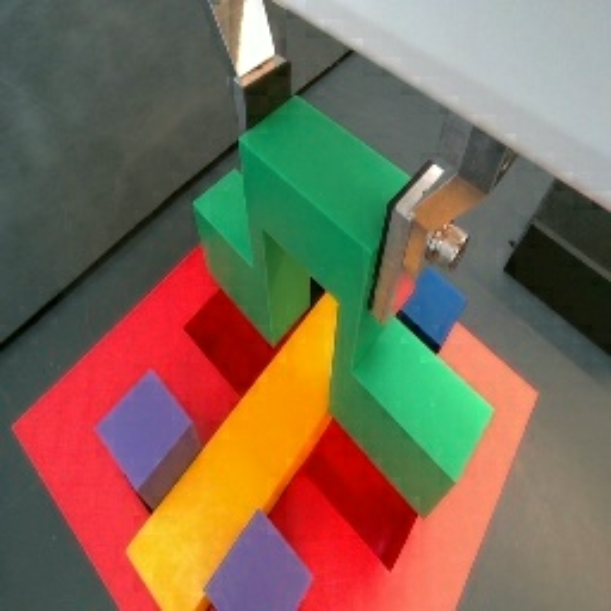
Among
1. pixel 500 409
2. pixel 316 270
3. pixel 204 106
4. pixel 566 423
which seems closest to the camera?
pixel 316 270

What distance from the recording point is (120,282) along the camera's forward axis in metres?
0.321

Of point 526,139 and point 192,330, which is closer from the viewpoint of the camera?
point 526,139

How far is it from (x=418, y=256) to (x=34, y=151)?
1.021ft

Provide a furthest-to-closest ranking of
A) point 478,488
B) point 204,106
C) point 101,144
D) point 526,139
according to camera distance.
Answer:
point 204,106 > point 101,144 > point 478,488 > point 526,139

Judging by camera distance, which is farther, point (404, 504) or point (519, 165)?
point (519, 165)

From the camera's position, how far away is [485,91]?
6.4cm

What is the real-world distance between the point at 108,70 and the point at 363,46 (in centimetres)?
31.7

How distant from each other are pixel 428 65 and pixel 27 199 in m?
0.323

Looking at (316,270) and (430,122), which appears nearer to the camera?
(316,270)

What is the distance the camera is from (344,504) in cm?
22.3

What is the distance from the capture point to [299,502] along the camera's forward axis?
204 millimetres

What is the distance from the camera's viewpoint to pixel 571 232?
1.179 feet

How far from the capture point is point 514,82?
60mm

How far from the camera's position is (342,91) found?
457mm

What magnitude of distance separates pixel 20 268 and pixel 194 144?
0.170m

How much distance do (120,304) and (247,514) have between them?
20.1 centimetres

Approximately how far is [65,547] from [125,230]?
19.4cm

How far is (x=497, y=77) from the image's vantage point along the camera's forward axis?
0.201ft

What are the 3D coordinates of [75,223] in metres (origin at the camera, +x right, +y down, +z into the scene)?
(-0.186, -0.053, 0.309)

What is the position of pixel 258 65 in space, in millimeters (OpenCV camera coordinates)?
(-15, -69, 141)

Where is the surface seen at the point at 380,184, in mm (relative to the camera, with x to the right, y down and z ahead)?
(28, -32, 129)

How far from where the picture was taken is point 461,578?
0.635 ft
